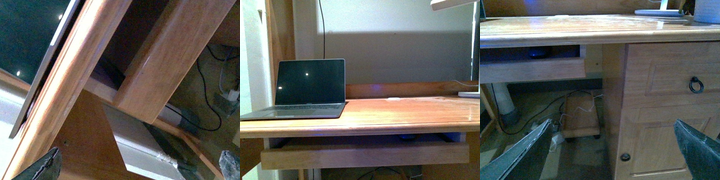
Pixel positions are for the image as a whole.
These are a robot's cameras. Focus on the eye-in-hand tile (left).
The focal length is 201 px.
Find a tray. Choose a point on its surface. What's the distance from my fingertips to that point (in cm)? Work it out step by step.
Where the fingertips would meet: pixel (140, 156), depth ≈ 10.2 cm
Tray: pixel (178, 51), depth ≈ 17.6 cm
Ahead = object depth − fingertip depth = 17.6 − 10.2 = 7.4 cm
Right of the fingertips ≈ 4.0 cm
Down from the fingertips ≈ -7.7 cm
Total distance = √(ahead² + right² + down²) = √(7.4² + 4.0² + (-7.7)²) = 11.4 cm
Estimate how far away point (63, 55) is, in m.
0.164
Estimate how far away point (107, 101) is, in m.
0.210
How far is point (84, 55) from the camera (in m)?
0.158
